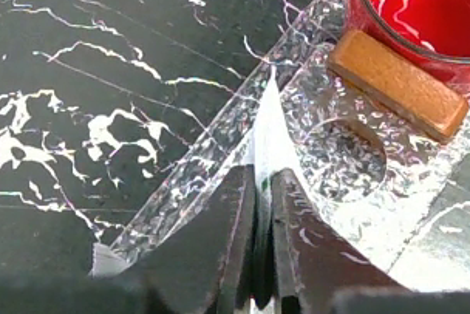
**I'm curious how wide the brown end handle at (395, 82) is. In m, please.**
approx. 0.021 m

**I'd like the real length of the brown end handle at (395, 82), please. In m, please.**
approx. 0.059 m

